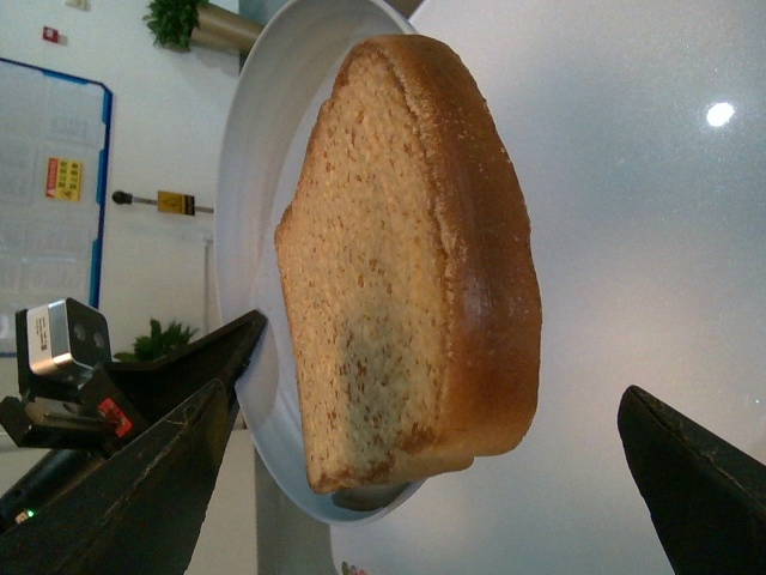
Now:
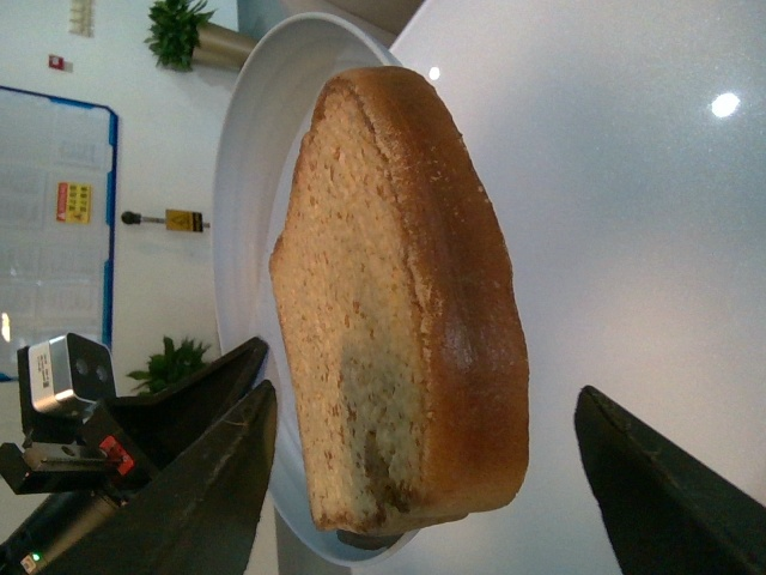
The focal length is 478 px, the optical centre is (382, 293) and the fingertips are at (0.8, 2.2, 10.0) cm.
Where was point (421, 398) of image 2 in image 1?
[442, 340]
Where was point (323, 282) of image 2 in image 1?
[336, 246]
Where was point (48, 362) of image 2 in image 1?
[46, 325]
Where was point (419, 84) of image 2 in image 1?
[445, 51]
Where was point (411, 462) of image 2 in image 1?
[426, 404]
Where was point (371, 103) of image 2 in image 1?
[401, 65]
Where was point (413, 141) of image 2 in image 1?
[442, 102]
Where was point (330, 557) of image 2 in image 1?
[325, 518]
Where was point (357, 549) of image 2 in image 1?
[352, 511]
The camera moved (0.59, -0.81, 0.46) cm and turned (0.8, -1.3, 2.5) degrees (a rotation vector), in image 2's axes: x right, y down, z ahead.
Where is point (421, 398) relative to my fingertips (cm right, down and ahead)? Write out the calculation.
In image 1: (442, 340)
Lens distortion: small
Without the rotation = (442, 340) rotated by (-0.8, 1.3, -2.5) degrees = (455, 344)
Parallax in y = 344 - 398 = -54 px
Pixels from centre = 344 - 293 = 51 px
Depth = (focal length * move down - pixels from centre * move ahead) / parallax = (478 * (-0.81) - 51 * 0.46) / (-54) = (-387.18 - 23.46) / (-54) = -410.64 / (-54) = 7.6 cm
Right of the camera = (x - centre x) * depth / focal length = (421 - 382) * 7.6 / 478 = 0.6 cm
Down from the camera = (y - centre y) * depth / focal length = (398 - 293) * 7.6 / 478 = 1.7 cm
From the fingertips = (right, down, depth) - fingertips = (0.6, 1.7, 7.6) - (0.8, 2.2, 10.0) = (-0.2, -0.5, -2.4) cm
Would closing now pinch that exact spot? maybe
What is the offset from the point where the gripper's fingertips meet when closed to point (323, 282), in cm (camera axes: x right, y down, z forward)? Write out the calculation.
In image 1: (336, 246)
Lens distortion: small
Without the rotation = (336, 246) rotated by (-0.8, 1.3, -2.5) degrees = (345, 255)
Parallax in y = 255 - 282 = -27 px
Pixels from centre = 255 - 293 = -38 px
Depth = (focal length * move down - pixels from centre * move ahead) / parallax = (478 * (-0.81) - (-38) * 0.46) / (-27) = (-387.18 - (-17.48)) / (-27) = -369.7 / (-27) = 13.7 cm
Right of the camera = (x - centre x) * depth / focal length = (323 - 382) * 13.7 / 478 = -1.7 cm
Down from the camera = (y - centre y) * depth / focal length = (282 - 293) * 13.7 / 478 = -0.3 cm
From the fingertips = (right, down, depth) - fingertips = (-1.7, -0.3, 13.7) - (0.8, 2.2, 10.0) = (-2.5, -2.5, 3.7) cm
Would closing now pinch that exact spot? no
